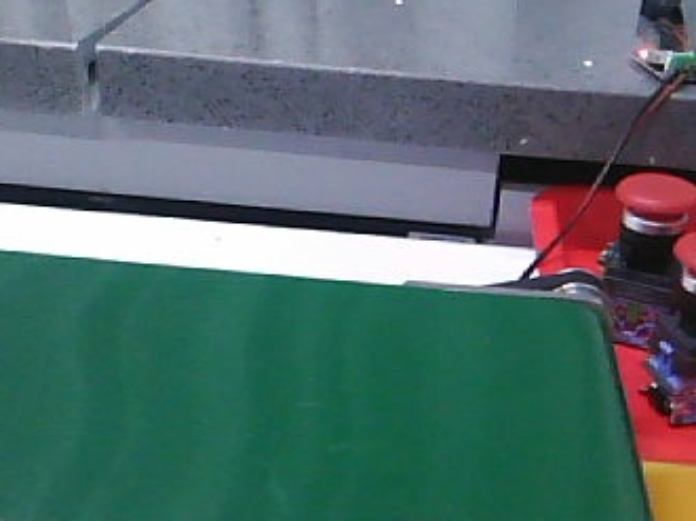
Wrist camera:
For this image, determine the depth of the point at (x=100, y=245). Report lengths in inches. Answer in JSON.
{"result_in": 23}
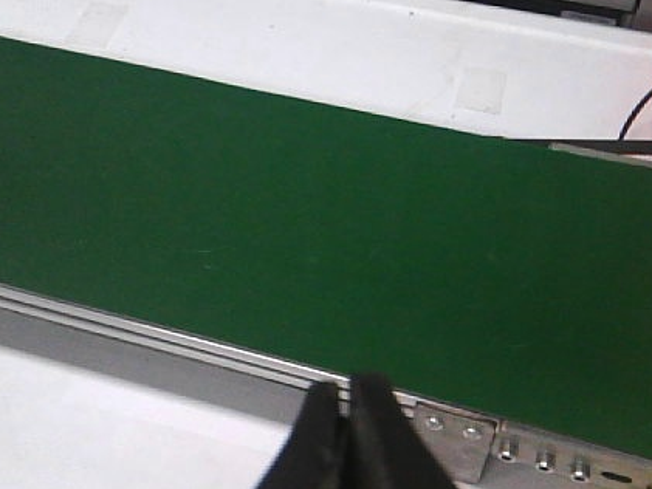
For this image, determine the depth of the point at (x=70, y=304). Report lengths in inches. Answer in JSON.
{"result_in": 13}
